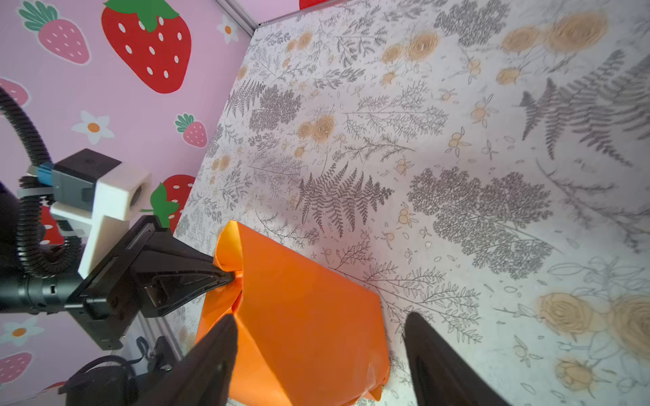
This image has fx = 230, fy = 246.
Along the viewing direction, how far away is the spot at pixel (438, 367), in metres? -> 0.070
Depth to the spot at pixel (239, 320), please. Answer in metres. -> 0.111
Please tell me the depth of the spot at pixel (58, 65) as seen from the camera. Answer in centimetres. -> 43.7
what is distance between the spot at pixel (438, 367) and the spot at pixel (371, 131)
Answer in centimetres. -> 29.1
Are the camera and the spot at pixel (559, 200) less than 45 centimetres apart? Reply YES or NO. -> YES
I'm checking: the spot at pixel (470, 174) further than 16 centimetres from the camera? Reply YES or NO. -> YES
